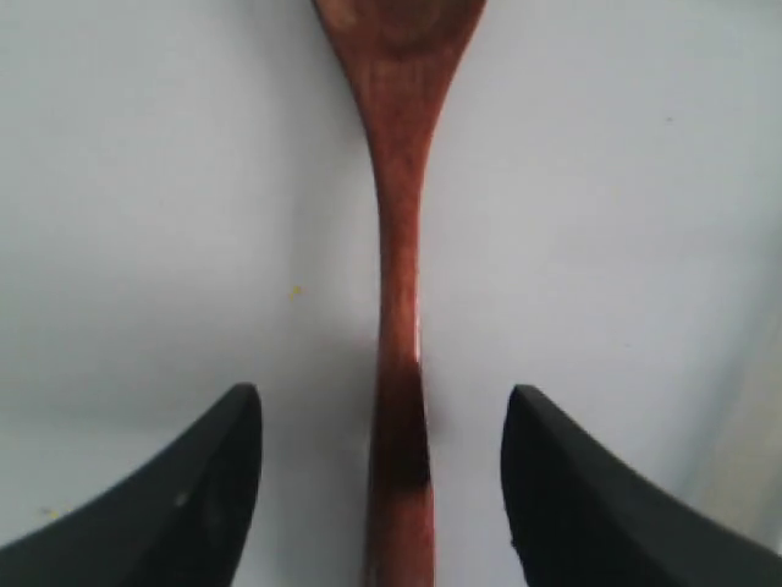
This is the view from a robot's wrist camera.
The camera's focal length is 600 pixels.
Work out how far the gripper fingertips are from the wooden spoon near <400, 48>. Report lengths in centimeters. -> ~7.4 cm
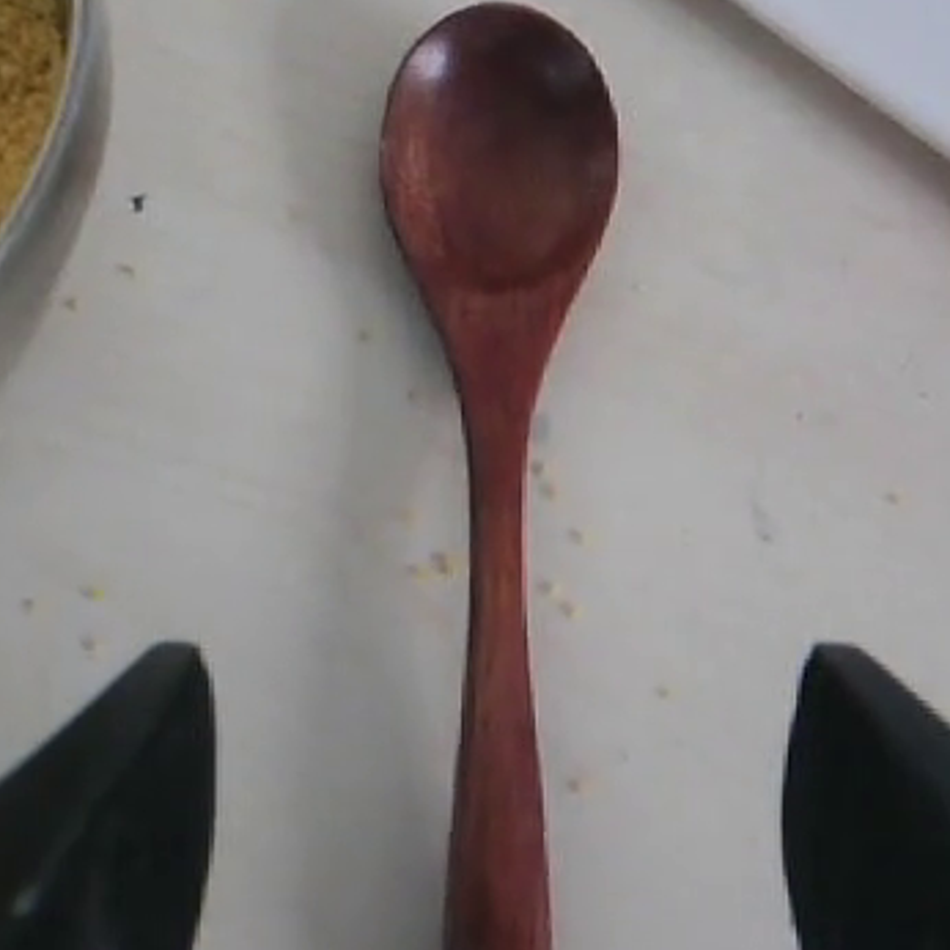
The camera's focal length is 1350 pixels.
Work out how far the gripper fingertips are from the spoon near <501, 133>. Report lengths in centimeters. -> ~12.6 cm
